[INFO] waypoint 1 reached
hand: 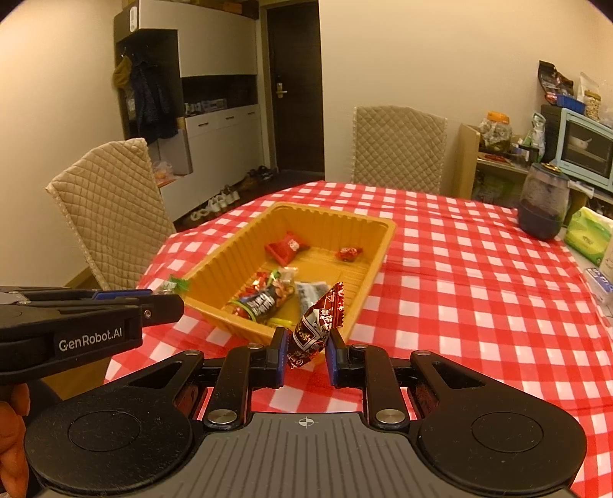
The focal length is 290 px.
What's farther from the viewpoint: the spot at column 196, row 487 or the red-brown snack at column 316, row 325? The red-brown snack at column 316, row 325.
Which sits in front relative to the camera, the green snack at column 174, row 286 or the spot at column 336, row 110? The green snack at column 174, row 286.
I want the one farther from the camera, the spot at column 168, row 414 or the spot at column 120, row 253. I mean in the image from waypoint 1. The spot at column 120, row 253.
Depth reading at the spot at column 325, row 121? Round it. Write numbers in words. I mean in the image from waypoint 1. One hundred forty-three centimetres.
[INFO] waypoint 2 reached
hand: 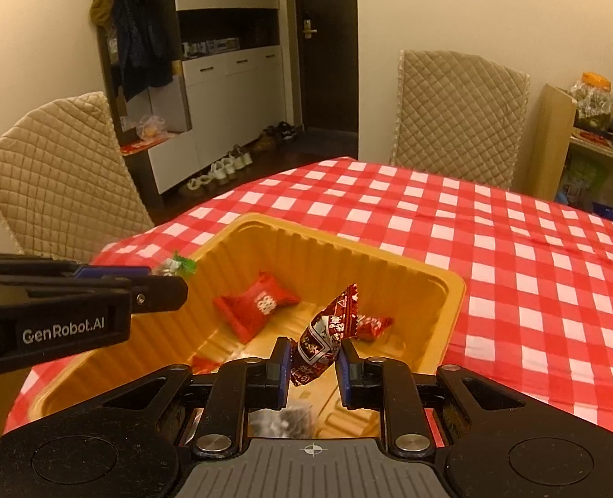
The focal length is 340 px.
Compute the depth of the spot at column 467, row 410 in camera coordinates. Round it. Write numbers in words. Six centimetres.
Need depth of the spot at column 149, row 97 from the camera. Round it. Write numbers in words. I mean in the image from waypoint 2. One hundred ninety-seven centimetres.
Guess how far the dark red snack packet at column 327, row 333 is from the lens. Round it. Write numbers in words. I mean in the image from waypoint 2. Thirteen centimetres.
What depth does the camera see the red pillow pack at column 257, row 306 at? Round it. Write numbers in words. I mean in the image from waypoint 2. Twenty-eight centimetres.
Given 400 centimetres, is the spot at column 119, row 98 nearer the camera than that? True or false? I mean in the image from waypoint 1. True.
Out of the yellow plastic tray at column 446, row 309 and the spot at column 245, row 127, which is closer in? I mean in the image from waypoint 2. The yellow plastic tray at column 446, row 309.
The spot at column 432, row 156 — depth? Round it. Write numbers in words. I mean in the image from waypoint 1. One hundred twelve centimetres.
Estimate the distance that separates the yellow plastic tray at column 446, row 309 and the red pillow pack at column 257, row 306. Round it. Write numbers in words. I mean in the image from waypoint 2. Fifteen centimetres.
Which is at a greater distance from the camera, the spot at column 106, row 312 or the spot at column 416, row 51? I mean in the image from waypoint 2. The spot at column 416, row 51.
